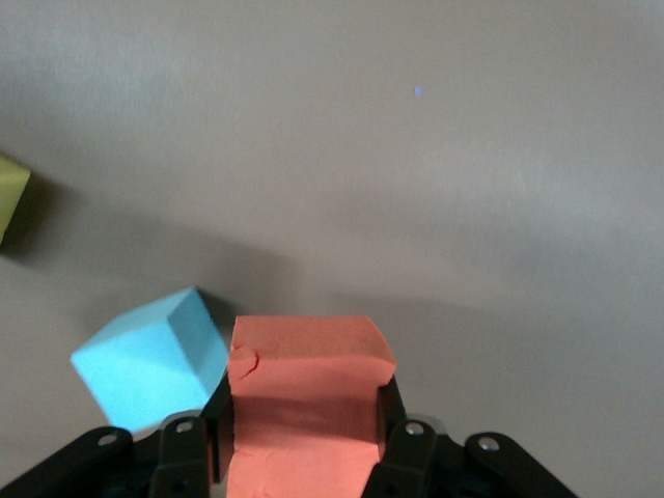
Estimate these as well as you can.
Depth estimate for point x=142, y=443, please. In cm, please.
11.4 cm.
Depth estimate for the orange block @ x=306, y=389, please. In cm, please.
13.5 cm.
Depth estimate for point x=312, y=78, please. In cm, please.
25.2 cm.
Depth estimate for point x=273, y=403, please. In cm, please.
13.4 cm.
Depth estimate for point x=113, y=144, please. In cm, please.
25.6 cm.
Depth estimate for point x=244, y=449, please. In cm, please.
13.5 cm.
